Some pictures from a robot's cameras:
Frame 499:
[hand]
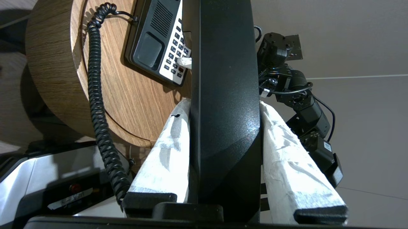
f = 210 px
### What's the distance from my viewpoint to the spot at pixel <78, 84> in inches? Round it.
12

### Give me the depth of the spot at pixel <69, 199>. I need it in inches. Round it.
23

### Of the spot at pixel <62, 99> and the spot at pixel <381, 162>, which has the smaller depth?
spot at pixel <62, 99>

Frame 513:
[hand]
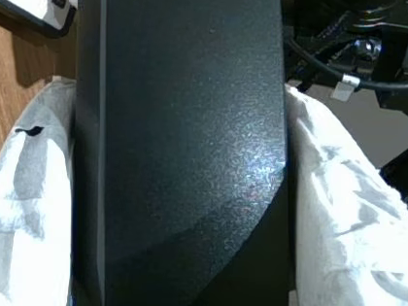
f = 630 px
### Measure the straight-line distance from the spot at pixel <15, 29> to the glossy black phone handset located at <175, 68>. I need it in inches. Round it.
15

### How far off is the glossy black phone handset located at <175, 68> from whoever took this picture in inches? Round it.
4

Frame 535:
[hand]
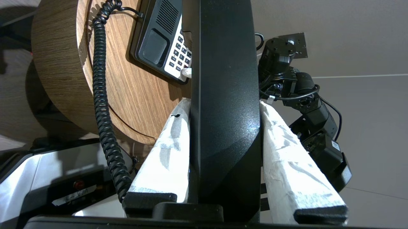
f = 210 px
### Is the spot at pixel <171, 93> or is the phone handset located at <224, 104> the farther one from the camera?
spot at pixel <171, 93>

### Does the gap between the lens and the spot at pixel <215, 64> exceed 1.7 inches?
Yep

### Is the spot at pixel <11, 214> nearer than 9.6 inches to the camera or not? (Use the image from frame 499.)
Nope

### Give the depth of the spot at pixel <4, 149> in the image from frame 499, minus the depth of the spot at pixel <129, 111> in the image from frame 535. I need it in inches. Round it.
12

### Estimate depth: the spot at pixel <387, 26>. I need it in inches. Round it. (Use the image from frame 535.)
26

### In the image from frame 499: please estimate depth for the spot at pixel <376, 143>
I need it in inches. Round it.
31

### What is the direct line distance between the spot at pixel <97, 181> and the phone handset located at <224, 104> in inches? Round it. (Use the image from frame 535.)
27

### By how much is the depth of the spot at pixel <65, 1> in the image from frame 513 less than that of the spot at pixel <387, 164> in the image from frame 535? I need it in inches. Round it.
12

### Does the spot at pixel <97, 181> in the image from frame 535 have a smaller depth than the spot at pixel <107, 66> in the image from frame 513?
Nope

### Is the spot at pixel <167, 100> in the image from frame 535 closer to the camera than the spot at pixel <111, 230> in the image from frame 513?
Nope

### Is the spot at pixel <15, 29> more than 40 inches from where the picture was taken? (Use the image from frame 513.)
Nope

